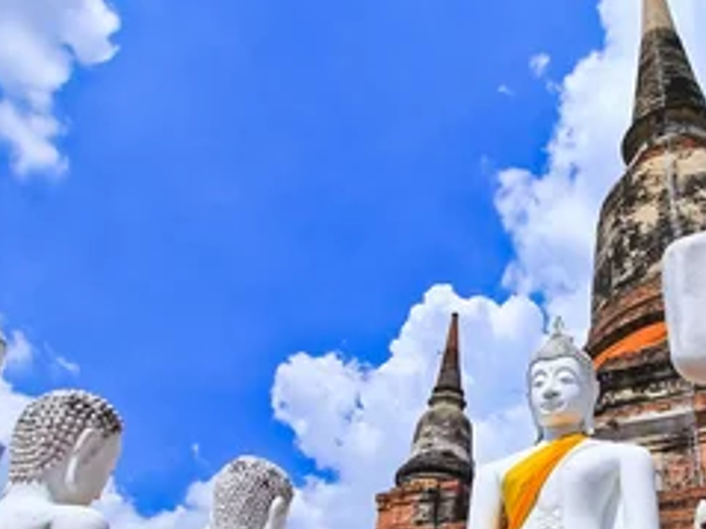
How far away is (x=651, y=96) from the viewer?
965 inches

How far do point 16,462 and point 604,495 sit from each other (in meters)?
3.64

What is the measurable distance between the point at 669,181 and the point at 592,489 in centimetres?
1686

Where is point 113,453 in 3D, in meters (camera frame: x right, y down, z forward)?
(-0.72, 0.60, 3.19)

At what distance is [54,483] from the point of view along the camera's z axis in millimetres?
3040

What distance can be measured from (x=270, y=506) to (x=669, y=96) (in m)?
22.4

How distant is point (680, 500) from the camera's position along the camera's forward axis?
12558 mm

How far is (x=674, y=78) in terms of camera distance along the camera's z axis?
2484cm

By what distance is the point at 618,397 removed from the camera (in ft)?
53.8

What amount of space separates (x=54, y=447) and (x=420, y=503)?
1548cm

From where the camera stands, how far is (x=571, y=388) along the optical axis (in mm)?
6180

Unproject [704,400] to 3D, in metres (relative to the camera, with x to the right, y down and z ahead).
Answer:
(5.83, 2.22, 15.18)

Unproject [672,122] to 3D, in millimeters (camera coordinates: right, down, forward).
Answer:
(7803, -3534, 23079)

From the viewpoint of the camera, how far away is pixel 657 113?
23519 mm

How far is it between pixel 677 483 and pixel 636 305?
467 centimetres

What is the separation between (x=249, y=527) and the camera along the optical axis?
384cm

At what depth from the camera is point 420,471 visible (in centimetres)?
1913

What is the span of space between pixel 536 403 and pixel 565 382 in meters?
0.24
